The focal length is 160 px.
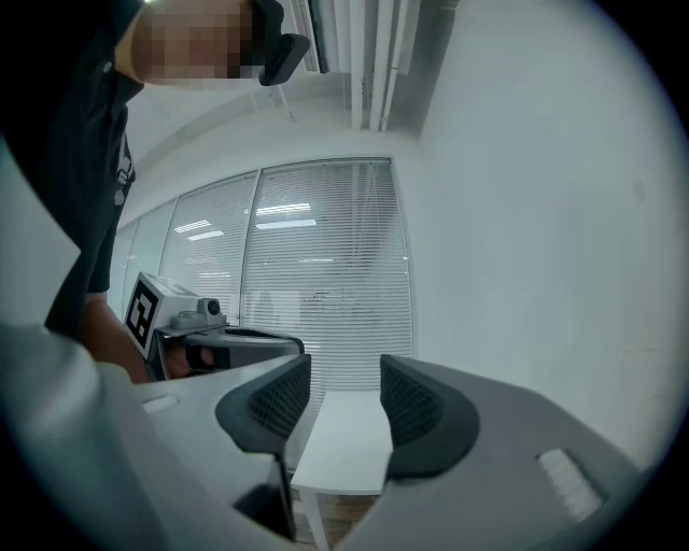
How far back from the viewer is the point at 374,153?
127.1 cm

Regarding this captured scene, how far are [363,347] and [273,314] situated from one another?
61.7 centimetres

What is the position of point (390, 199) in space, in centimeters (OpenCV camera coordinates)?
(36.3, -57.9, 116.9)

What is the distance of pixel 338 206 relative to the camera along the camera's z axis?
46.42 inches

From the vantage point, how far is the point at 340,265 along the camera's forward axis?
1.073 meters

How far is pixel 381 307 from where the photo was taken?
999 millimetres

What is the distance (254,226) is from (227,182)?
2.547 ft

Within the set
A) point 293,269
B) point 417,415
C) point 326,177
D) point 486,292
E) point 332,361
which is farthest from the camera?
point 326,177

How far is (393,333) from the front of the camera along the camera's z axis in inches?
37.76

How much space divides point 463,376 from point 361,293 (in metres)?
0.965

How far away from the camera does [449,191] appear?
0.980 metres

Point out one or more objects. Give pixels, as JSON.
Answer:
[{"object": "white table", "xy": [346, 451]}]

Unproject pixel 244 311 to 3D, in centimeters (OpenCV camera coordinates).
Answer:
(-69.8, 26.4, 104.0)

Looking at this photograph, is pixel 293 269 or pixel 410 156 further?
pixel 410 156

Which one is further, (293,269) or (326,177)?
(326,177)

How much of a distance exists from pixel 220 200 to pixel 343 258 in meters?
1.394

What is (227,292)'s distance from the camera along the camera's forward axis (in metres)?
1.087

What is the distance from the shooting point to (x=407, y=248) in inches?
42.20
